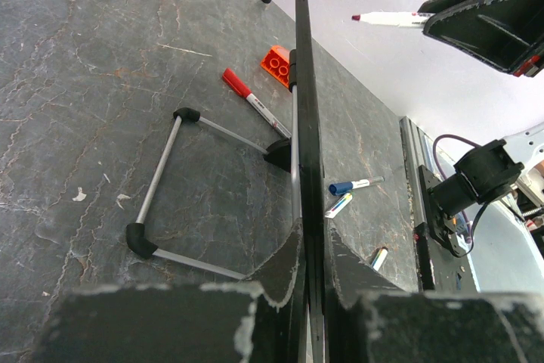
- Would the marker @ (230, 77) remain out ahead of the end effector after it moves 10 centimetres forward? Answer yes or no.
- Yes
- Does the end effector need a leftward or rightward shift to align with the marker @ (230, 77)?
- Left, I think.
